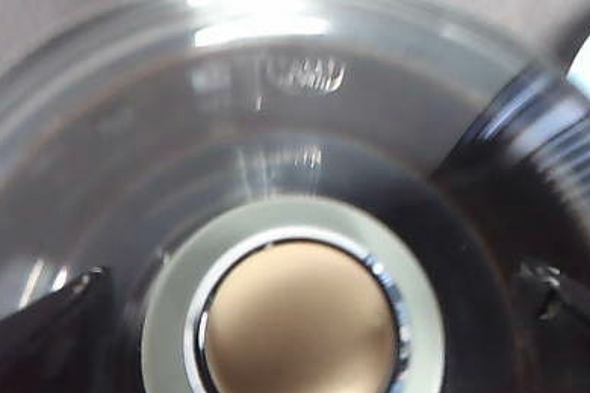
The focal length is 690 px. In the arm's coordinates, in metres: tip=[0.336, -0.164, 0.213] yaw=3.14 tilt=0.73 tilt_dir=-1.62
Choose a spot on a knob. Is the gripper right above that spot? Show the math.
Knob: pixel (298, 349)
Going straight down, the gripper lands at: (314, 294)
Gap right in the image: about -0.003 m
Gap up in the image: about -0.011 m
Image right, in the arm's axes = (cos(yaw), sin(yaw)) = (cos(3.14), sin(3.14)) = (-1.000, 0.002)
Image up, in the arm's axes = (-sin(yaw), cos(yaw)) = (-0.002, -1.000)
Move = gap right * image right + gap up * image up = -0.003 * (-1.000, 0.002) + (-0.011) * (-0.002, -1.000) = (0.003, 0.011) m
Target = tip + move = (0.336, -0.164) + (0.003, 0.011) = (0.339, -0.153) m
Distance to move = sqrt(0.003^2 + 0.011^2) = 0.011 m
Lined up (within 0.02 m)? 0.011 < 0.02, so yes
